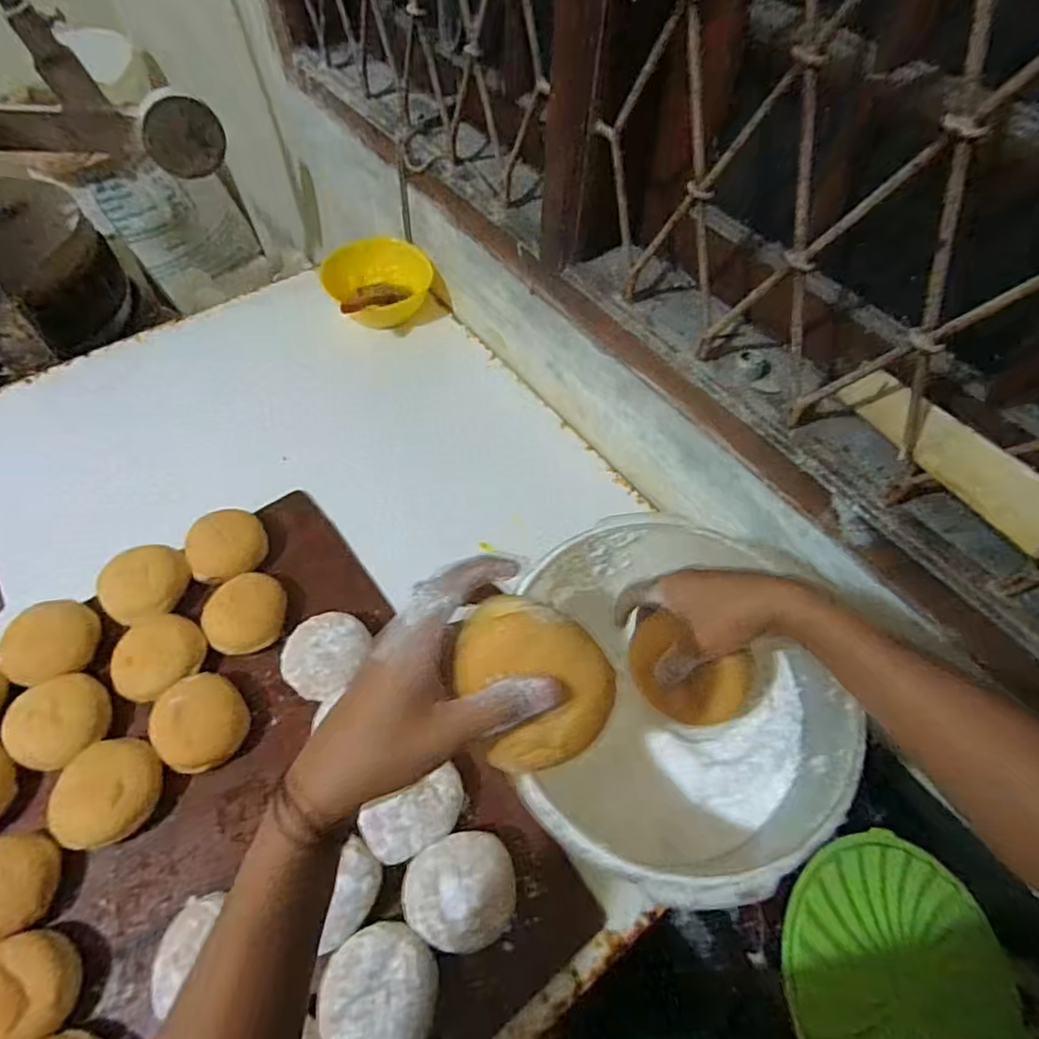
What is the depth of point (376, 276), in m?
0.898
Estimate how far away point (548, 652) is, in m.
0.284
